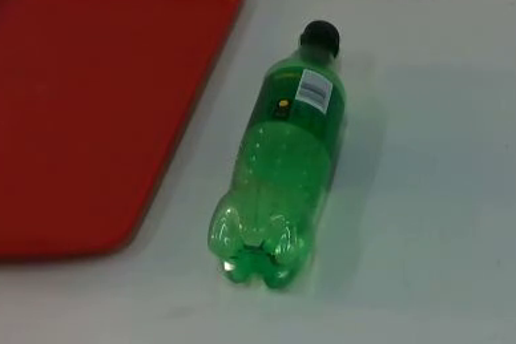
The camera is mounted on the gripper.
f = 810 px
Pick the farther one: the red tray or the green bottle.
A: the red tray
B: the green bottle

A

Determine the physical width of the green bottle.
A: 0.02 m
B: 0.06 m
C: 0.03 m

B

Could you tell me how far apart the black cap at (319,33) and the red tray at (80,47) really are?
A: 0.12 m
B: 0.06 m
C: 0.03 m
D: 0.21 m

D

